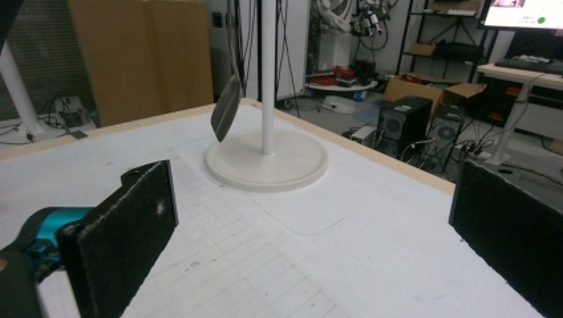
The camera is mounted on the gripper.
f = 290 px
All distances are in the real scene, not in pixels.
* **point-to-point distance the spot at pixel 304,190–the spot at pixel 89,178:** 32.7 centimetres
* **distance from the spot at pixel 519,223 to the pole near 267,73:** 39.5 centimetres
* **the pole near 267,73 camera depth:** 42.8 centimetres
* **the spot at pixel 219,147-to-spot at pixel 367,114 depth gap:** 215.5 centimetres
